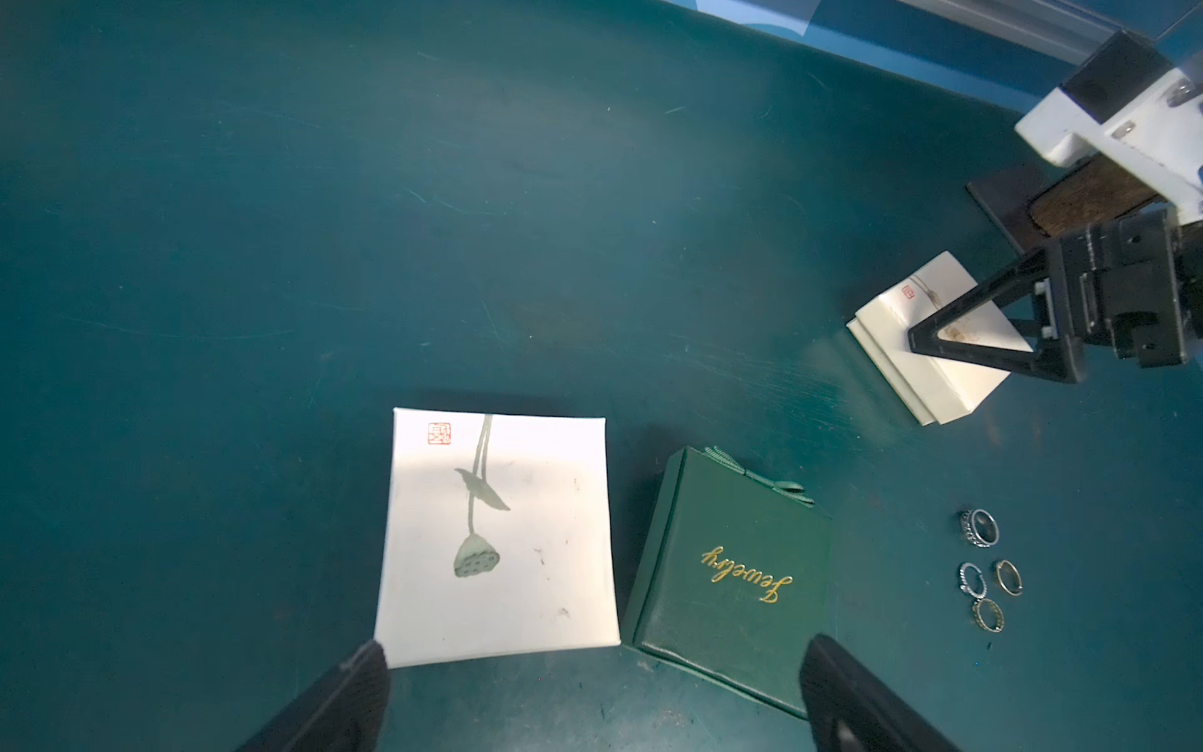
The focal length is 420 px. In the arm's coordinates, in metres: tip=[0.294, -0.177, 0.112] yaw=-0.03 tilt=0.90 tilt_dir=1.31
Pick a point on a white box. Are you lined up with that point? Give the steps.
White box: pixel (499, 575)
Where the gripper would land if it went straight down: (546, 617)
Gap right in the picture ~ -0.018 m
Gap up in the picture ~ 0.013 m
Picture right, in the arm's axes = (cos(yaw), sin(yaw)) = (cos(-0.03), sin(-0.03)) = (1.000, -0.030)
Picture up, in the arm's axes = (-sin(yaw), cos(yaw)) = (0.030, 1.000)
Move = gap right * picture right + gap up * picture up = -0.018 * (1.000, -0.030) + 0.013 * (0.030, 1.000) = (-0.018, 0.014) m
Goal = tip + move = (0.294, -0.177) + (-0.018, 0.014) = (0.276, -0.163) m
Length of the move = sqrt((-0.018)**2 + 0.014**2) = 0.023 m
Lined up (within 0.02 m)? 0.023 >= 0.02, so no
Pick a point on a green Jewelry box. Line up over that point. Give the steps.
Green Jewelry box: pixel (724, 609)
Where the gripper would land if it went straight down: (546, 617)
Gap right in the picture ~ 0.074 m
Gap up in the picture ~ 0.001 m
Picture right, in the arm's axes = (cos(yaw), sin(yaw)) = (cos(-0.03), sin(-0.03)) = (1.000, -0.030)
Picture up, in the arm's axes = (-sin(yaw), cos(yaw)) = (0.030, 1.000)
Move = gap right * picture right + gap up * picture up = 0.074 * (1.000, -0.030) + 0.001 * (0.030, 1.000) = (0.074, -0.001) m
Goal = tip + move = (0.294, -0.177) + (0.074, -0.001) = (0.368, -0.178) m
Length of the move = sqrt(0.074**2 + (-0.001)**2) = 0.074 m
Already lined up (within 0.02 m)? 0.074 >= 0.02, so no
